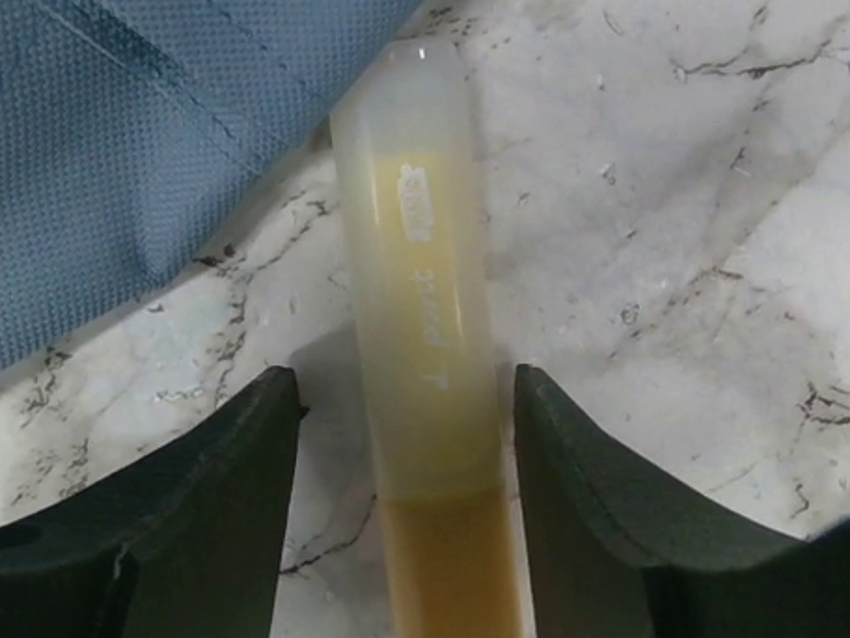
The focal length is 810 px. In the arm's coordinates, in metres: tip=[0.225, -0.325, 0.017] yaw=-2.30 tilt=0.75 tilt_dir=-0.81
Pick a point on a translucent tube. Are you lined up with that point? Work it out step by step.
Translucent tube: pixel (420, 254)
Where the gripper would land if lowered straight down: (404, 383)
Gap right in the picture: about 0.002 m
Gap up in the picture: about 0.025 m
Picture right, in the arm's axes = (cos(yaw), sin(yaw)) = (cos(-2.30), sin(-2.30)) = (-0.666, -0.746)
Picture up, in the arm's axes = (-sin(yaw), cos(yaw)) = (0.746, -0.666)
Move = gap right * picture right + gap up * picture up = 0.002 * (-0.666, -0.746) + 0.025 * (0.746, -0.666) = (0.017, -0.018) m
Target = tip + move = (0.225, -0.325) + (0.017, -0.018) = (0.242, -0.343) m
Distance to move = sqrt(0.017^2 + (-0.018)^2) = 0.025 m
Lined up (within 0.02 m)? 0.025 >= 0.02, so no
